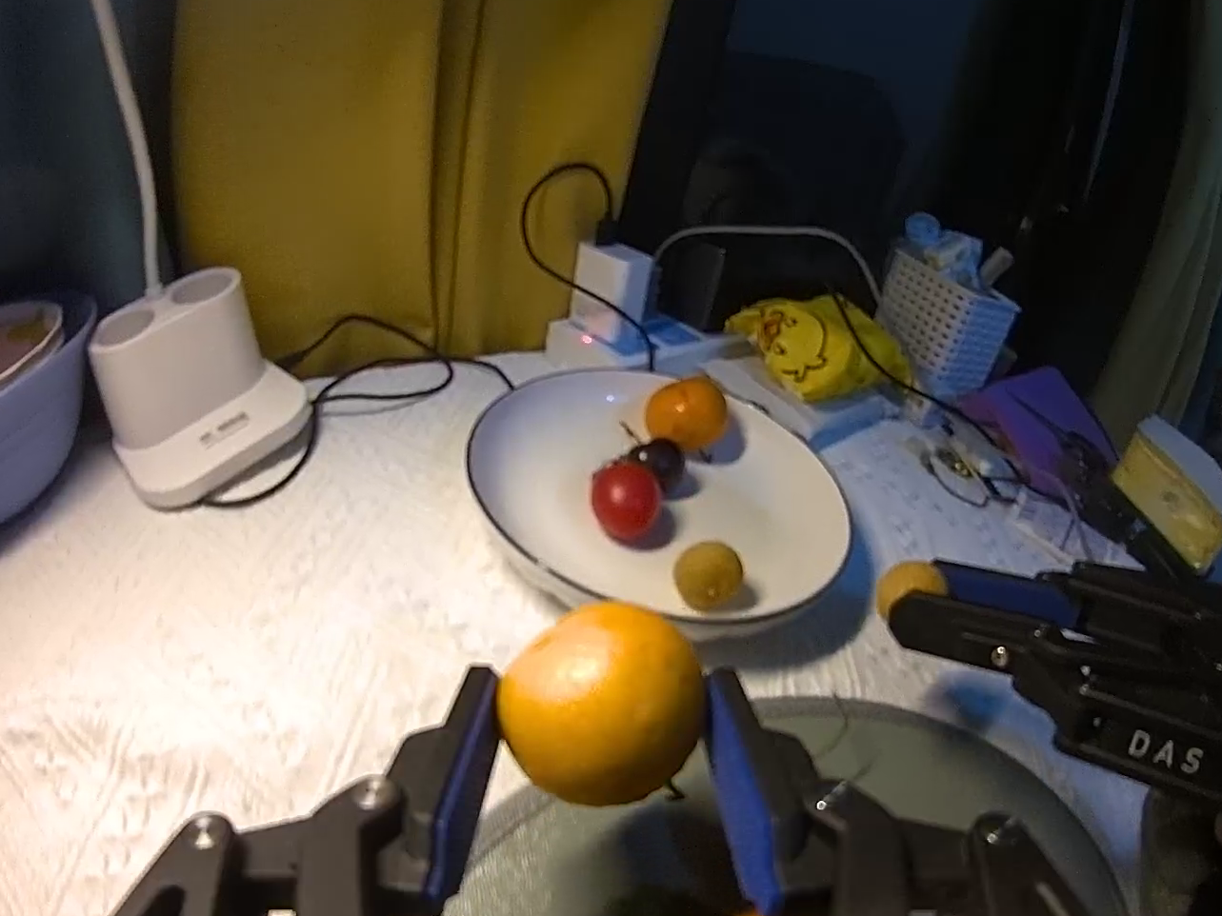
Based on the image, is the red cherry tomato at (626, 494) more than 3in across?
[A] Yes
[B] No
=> [B] No
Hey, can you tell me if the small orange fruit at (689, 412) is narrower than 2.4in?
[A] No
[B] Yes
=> [B] Yes
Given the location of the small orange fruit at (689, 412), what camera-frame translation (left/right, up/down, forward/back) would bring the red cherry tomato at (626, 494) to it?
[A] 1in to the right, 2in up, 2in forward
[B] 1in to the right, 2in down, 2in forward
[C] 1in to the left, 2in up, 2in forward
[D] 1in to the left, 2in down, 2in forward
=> [A] 1in to the right, 2in up, 2in forward
